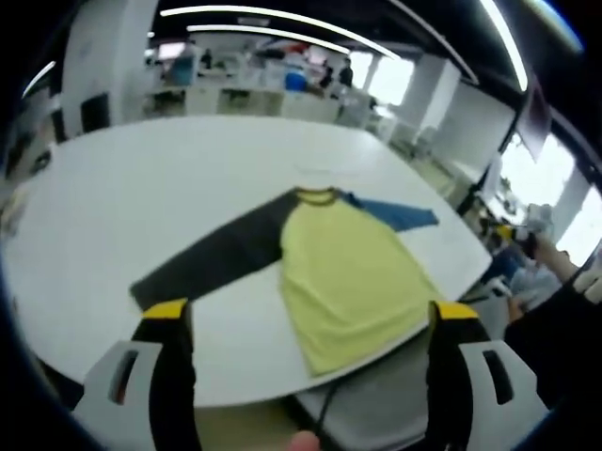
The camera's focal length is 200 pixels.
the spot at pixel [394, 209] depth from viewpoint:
629 mm
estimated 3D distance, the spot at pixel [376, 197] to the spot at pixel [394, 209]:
75 mm
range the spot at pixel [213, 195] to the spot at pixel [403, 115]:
5010 mm
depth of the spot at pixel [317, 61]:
3963 mm
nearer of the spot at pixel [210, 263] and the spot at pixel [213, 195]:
the spot at pixel [210, 263]
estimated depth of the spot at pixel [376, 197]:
656 mm
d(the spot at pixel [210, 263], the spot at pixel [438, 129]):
5281 mm
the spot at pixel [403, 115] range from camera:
3999 mm
